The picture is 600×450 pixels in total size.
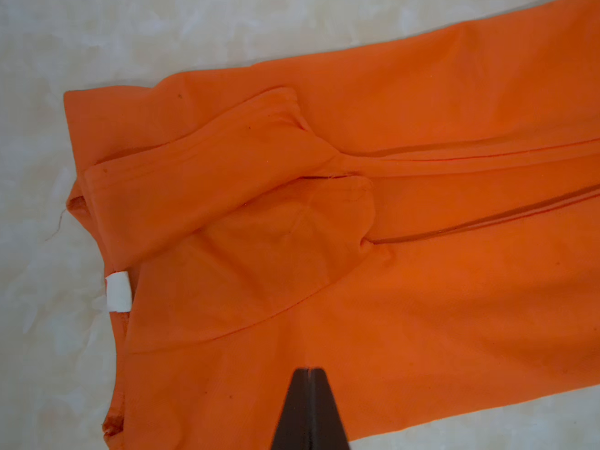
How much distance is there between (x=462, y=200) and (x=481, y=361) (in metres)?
0.096

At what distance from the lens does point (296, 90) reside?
20.7 cm

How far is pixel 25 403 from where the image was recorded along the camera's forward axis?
23.3 cm

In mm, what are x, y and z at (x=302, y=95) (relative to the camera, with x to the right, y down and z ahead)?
(2, -83, 207)

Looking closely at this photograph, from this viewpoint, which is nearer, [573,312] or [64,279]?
[573,312]

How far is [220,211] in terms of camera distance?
203 millimetres

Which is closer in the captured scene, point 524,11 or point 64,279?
point 524,11

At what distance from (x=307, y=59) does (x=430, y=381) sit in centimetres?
21.5

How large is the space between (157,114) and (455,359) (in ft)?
0.816

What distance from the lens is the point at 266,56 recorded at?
22.1cm

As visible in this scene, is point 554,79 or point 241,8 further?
point 241,8

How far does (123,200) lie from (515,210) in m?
0.256

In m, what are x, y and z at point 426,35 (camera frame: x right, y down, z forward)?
(0.086, -0.122, 0.202)

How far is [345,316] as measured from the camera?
20.5 cm

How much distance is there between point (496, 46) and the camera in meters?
0.195

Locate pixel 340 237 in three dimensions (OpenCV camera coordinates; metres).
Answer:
(0.026, 0.007, 0.197)

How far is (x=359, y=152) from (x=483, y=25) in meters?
0.116

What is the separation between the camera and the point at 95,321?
23.0 centimetres

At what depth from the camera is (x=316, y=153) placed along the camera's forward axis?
7.77 inches

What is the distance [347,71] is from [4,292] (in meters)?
0.292

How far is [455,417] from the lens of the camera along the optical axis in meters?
0.199
